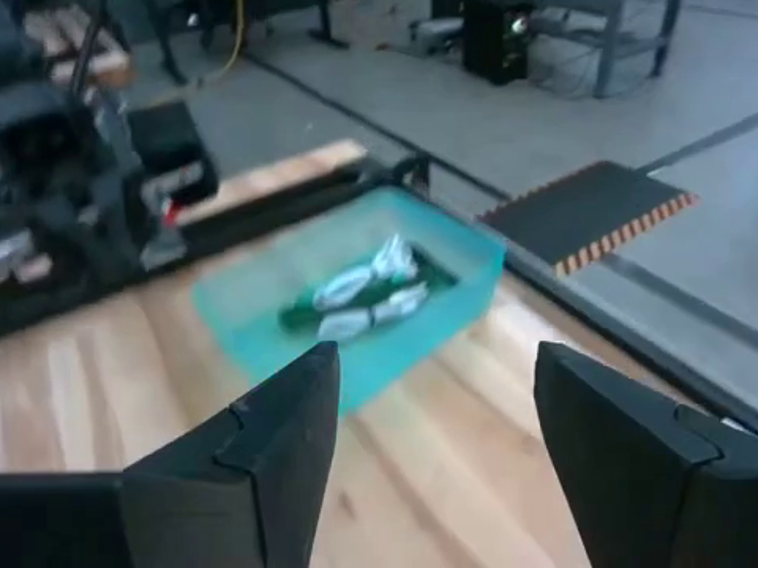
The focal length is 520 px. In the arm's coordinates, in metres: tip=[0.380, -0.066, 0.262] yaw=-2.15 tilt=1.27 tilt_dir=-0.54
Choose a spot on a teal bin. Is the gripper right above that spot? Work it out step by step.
Teal bin: at (371, 316)
Where the gripper would land: below the image
Error right in the image ≈ -0.068 m
Error up in the image ≈ 0.305 m
Image right, in the arm's axes = (cos(yaw), sin(yaw)) = (cos(-2.15), sin(-2.15)) = (-0.547, -0.837)
Image up, in the arm's axes = (-sin(yaw), cos(yaw)) = (0.837, -0.547)
Move = error right × image right + error up × image up = -0.068 × (-0.547, -0.837) + 0.305 × (0.837, -0.547) = (0.292, -0.110) m
New position = tip + move = (0.380, -0.066) + (0.292, -0.110) = (0.672, -0.176) m
Distance to move = √(0.292² + (-0.110)²) = 0.312 m
Lined up (within 0.02 m)? 0.312 ≥ 0.02, so no
